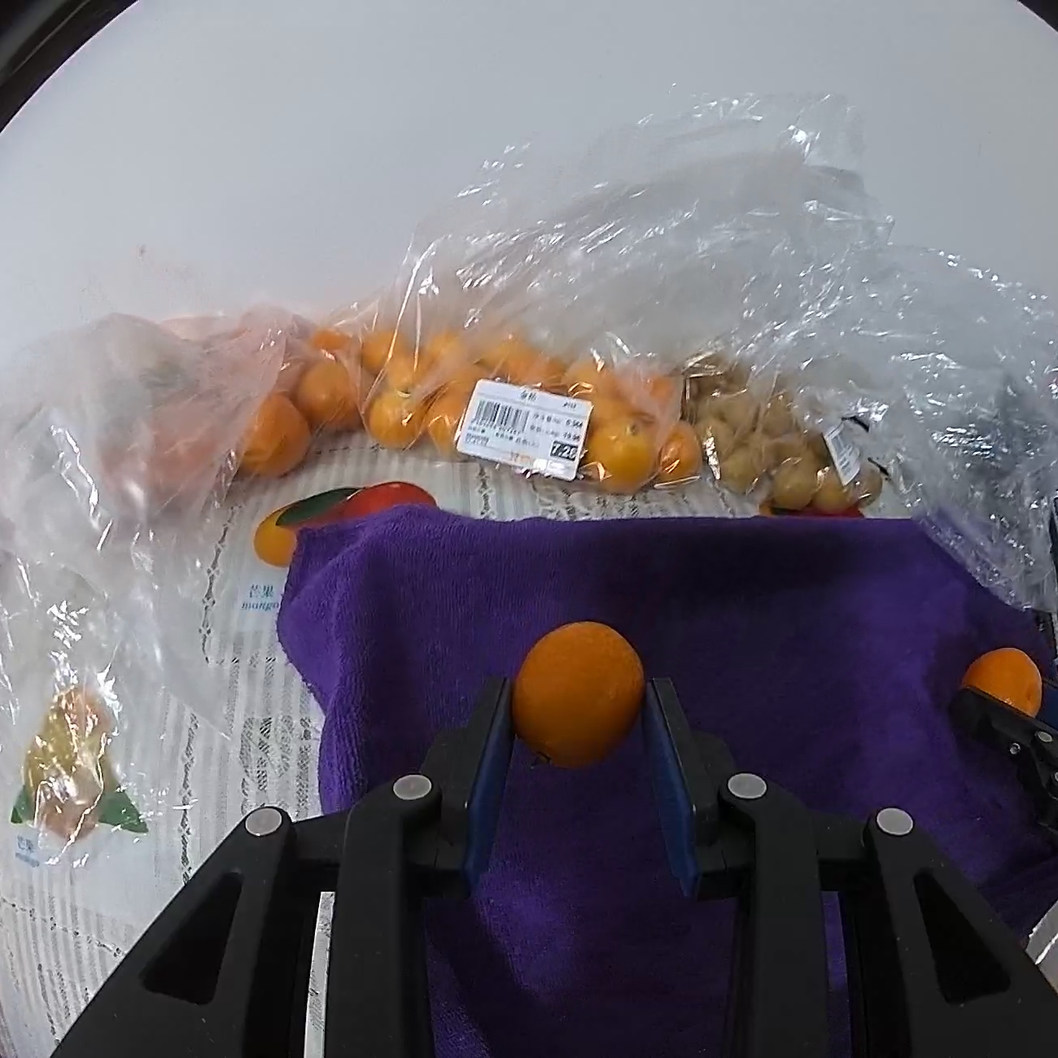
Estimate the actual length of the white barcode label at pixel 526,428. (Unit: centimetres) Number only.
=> 5.8
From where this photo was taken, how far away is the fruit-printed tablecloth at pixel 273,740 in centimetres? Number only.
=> 14.2
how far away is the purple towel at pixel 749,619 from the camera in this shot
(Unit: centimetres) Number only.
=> 20.1
